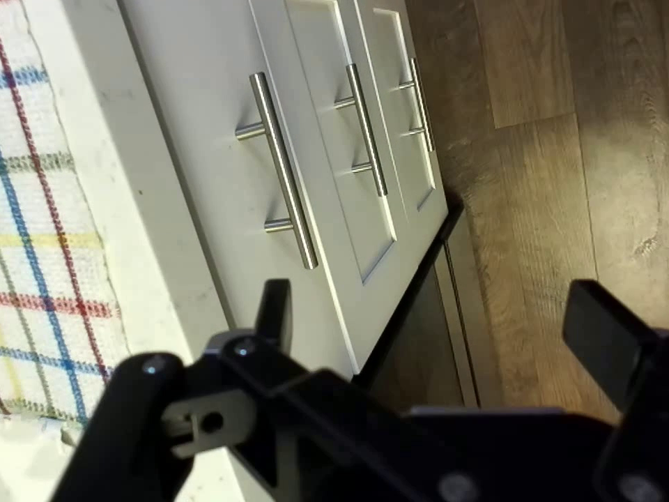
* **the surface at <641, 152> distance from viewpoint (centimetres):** 97.7
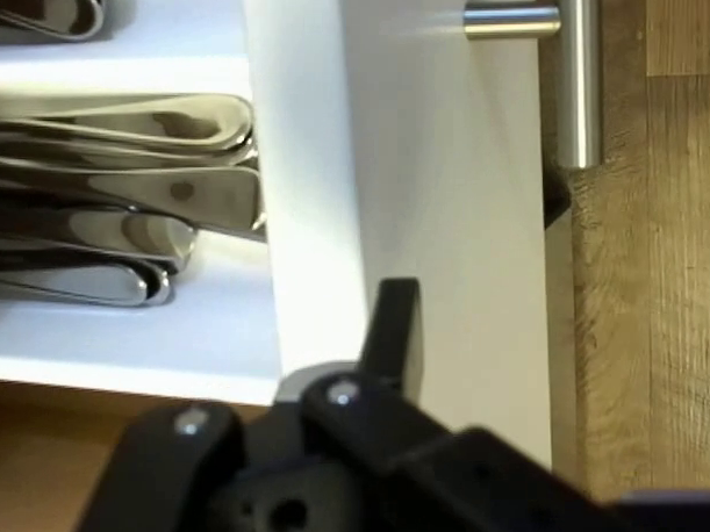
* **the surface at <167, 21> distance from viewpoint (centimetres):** 28.4
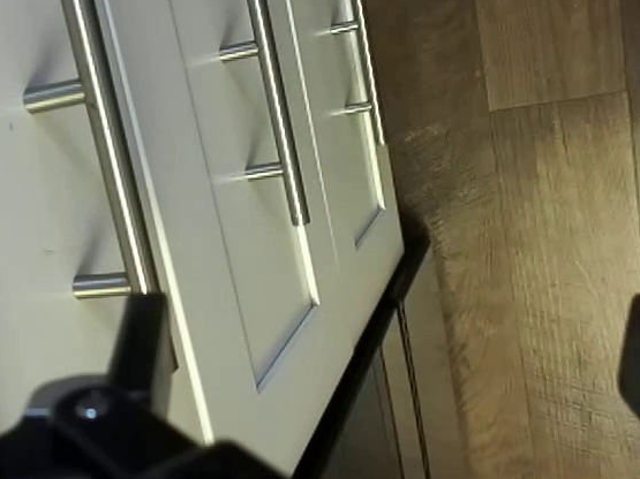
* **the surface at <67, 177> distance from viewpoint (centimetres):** 33.3
